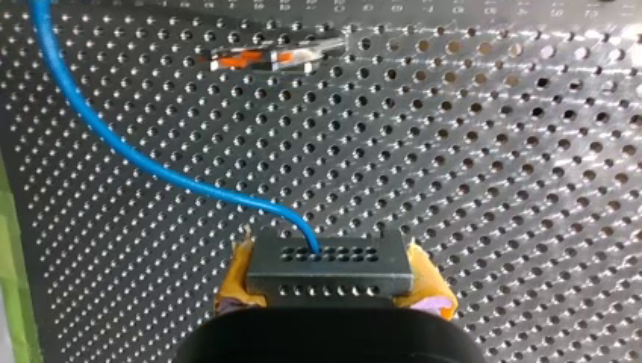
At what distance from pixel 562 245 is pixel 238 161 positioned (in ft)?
0.852

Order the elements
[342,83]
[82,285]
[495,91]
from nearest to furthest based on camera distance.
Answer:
[495,91] < [342,83] < [82,285]

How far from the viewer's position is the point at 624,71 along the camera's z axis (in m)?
0.288

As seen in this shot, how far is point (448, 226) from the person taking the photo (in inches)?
13.95

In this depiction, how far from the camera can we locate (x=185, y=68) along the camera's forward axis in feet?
1.195

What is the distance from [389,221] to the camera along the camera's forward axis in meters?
0.365

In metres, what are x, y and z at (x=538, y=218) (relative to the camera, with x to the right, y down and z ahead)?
(0.157, 0.018, 0.334)

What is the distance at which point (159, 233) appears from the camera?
430 millimetres

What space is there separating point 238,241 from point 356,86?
174 millimetres

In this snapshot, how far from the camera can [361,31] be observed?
32.0cm

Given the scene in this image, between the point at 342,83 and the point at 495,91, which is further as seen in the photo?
the point at 342,83

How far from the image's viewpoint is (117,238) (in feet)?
1.462

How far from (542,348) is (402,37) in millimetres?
269

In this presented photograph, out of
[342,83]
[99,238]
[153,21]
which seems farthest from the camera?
[99,238]

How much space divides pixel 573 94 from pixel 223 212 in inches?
11.17

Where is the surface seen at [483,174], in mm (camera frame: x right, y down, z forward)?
(117, -14, 333)

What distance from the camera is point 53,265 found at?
1.579 feet

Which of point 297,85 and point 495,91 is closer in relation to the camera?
point 495,91

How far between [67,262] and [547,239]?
0.453 metres

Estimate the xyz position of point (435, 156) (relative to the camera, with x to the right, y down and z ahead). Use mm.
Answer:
(83, -28, 337)

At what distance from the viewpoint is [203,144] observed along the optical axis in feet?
1.260

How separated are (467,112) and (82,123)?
328 millimetres
